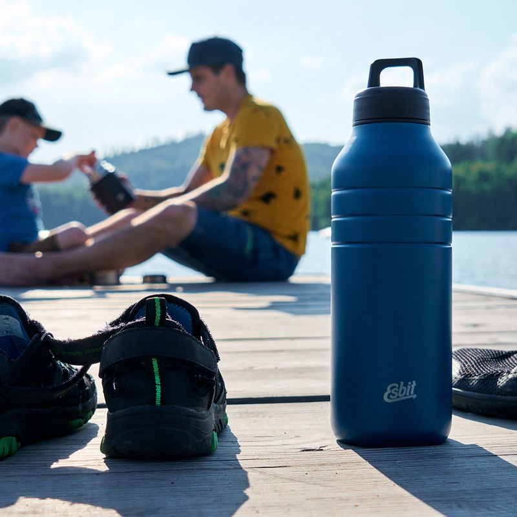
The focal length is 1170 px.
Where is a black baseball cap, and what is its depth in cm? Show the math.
Pixel: (212, 55)
Edge pixels: (167, 72), (242, 49)
Apparent span = sqrt((242 - 167)^2 + (72 - 49)^2) = 78 px
Real span ≈ 26.2 cm
Distance from the camera = focal length * real span / apparent span = 1170 * 26.2 / 78 = 393.0 cm
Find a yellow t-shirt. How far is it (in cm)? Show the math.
Pixel: (276, 178)
Edge pixels: (241, 103), (303, 253)
Apparent span = sqrt((303 - 241)^2 + (253 - 103)^2) = 162 px
Real span ≈ 52.6 cm
Distance from the camera = focal length * real span / apparent span = 1170 * 52.6 / 162 = 379.9 cm
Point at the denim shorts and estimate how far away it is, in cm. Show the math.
Pixel: (232, 250)
Edge pixels: (168, 247), (296, 264)
Apparent span = sqrt((296 - 168)^2 + (264 - 247)^2) = 129 px
Real span ≈ 41.4 cm
Distance from the camera = focal length * real span / apparent span = 1170 * 41.4 / 129 = 375.5 cm
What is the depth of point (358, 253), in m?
1.671
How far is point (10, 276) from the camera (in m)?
3.631
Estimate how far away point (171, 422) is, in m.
1.624
